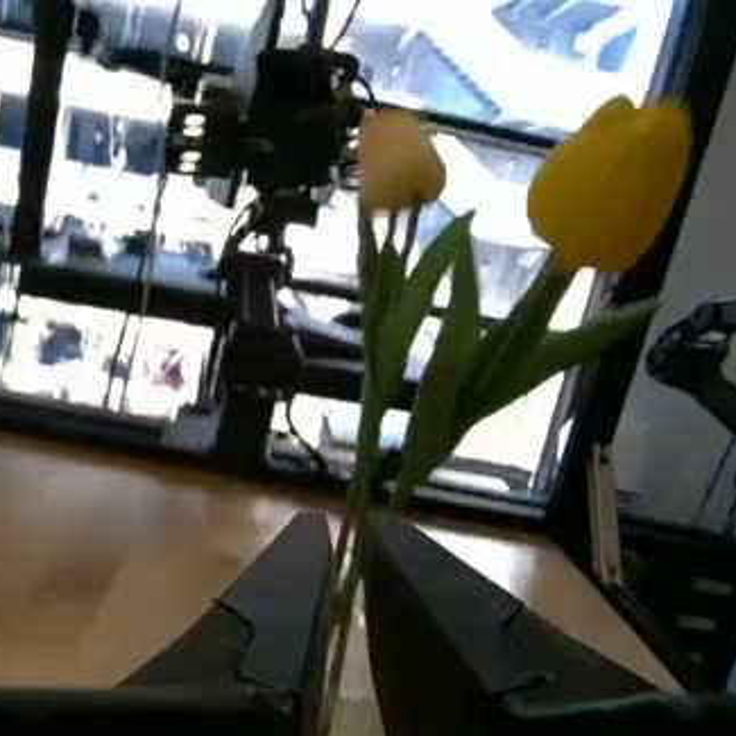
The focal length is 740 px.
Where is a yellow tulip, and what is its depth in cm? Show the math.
Location: (608, 177)
Endpoints: (560, 146), (668, 217)
Size in pixels = √((668 - 560)² + (217 - 146)²) = 129 px
Actual size ≈ 3.5 cm
Distance from the camera = focal length × actual size / size in pixels = 740 × 3.5 / 129 = 20.1 cm
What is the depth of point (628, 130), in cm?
18.8
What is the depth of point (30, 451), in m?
0.764
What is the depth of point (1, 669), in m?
0.427
